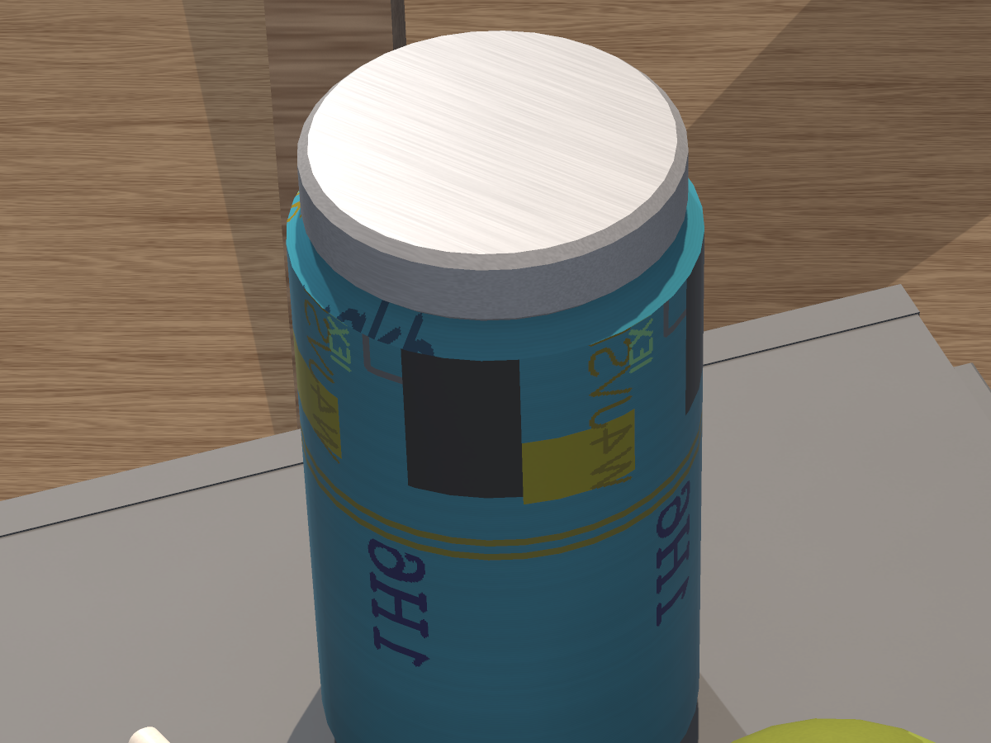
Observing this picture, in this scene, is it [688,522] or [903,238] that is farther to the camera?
[903,238]

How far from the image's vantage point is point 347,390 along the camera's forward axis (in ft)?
2.29

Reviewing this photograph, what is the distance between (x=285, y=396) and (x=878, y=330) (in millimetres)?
2021

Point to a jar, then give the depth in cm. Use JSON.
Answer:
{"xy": [500, 395], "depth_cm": 68.3}

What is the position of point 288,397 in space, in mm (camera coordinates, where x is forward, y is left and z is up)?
(2879, 155, -19)

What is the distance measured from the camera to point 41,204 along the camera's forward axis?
306.6 centimetres

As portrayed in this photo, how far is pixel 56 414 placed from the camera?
9.421ft

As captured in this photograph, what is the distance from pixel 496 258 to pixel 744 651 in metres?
0.16

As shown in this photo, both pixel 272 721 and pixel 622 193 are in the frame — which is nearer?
pixel 622 193

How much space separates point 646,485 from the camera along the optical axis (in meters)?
0.71

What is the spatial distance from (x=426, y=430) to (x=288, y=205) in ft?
5.86

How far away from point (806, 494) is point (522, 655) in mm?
128

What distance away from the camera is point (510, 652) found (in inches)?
28.51

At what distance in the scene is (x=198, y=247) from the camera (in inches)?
118.86

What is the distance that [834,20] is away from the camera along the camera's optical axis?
10.595 ft

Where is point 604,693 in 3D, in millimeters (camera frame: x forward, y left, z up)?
(738, -21, -62)

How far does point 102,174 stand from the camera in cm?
309.3

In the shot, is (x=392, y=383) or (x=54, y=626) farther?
(x=54, y=626)
